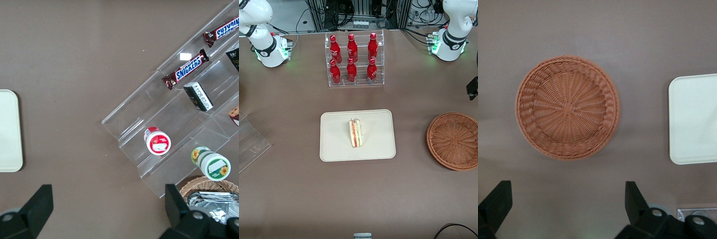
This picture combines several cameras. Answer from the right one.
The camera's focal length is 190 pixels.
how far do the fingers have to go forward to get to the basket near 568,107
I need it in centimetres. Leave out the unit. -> 42.7
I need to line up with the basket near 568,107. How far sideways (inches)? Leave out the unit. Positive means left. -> +1.3
